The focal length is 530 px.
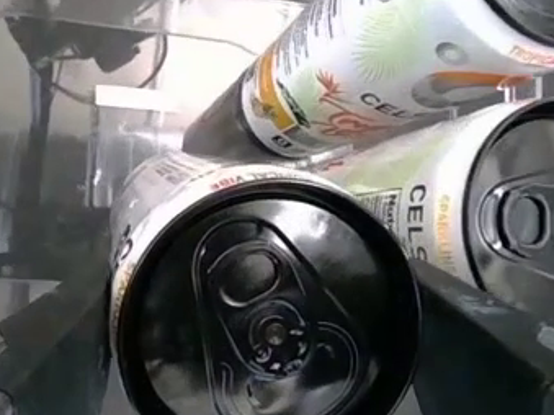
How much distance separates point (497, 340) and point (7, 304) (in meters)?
0.211

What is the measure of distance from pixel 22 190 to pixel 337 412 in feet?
0.619

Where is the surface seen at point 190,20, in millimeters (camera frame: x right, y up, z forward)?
(-44, 94, 263)

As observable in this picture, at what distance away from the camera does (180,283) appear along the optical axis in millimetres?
85

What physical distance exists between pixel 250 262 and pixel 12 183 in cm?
18.0

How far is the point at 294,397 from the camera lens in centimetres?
9.0

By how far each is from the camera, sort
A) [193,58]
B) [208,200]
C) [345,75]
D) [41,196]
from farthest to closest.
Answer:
[193,58] > [41,196] > [345,75] > [208,200]

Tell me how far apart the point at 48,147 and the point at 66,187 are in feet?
0.066

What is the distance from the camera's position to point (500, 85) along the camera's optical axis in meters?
0.136

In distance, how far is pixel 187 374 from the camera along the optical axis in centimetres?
8.5

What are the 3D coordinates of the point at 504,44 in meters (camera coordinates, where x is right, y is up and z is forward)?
(0.048, 0.035, 0.122)

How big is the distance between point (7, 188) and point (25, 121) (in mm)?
32

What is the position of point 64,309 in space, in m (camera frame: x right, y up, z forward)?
(-0.033, -0.016, 0.078)

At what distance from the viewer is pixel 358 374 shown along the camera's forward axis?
0.302ft

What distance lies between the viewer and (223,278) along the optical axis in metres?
0.087

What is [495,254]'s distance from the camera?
11.5 cm

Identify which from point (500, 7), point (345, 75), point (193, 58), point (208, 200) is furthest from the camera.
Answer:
point (193, 58)

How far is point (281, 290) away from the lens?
8.9 cm

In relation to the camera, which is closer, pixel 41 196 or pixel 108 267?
pixel 108 267

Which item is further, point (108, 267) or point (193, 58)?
point (193, 58)

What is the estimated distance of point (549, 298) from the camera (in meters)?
0.120

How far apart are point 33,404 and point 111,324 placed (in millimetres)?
25

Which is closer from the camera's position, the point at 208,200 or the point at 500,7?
the point at 208,200
